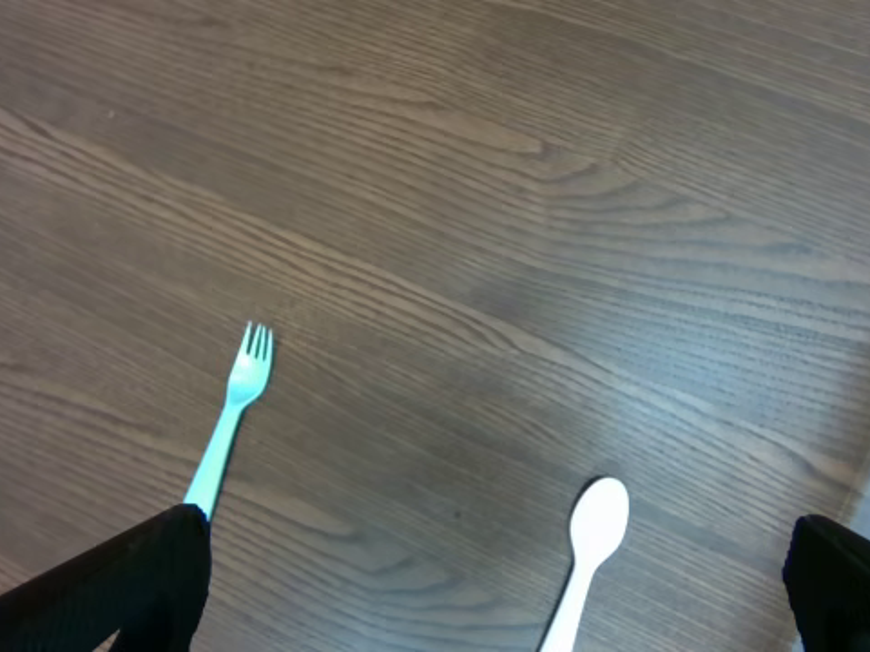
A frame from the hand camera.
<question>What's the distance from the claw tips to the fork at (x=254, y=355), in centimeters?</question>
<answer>33.8 cm in a straight line.</answer>
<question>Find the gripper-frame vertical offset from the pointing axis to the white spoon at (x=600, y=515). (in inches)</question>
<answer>Go 7.5 in down.</answer>
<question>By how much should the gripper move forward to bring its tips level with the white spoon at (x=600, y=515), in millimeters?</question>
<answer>It's 204 mm.</answer>
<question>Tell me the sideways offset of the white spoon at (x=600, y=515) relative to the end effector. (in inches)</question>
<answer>Roughly 2.3 in right.</answer>
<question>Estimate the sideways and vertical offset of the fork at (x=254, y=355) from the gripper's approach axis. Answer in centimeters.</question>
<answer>Move 16.6 cm left and 11.6 cm down.</answer>
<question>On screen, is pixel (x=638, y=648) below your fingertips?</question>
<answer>Yes.</answer>
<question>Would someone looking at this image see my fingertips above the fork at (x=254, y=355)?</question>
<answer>No.</answer>
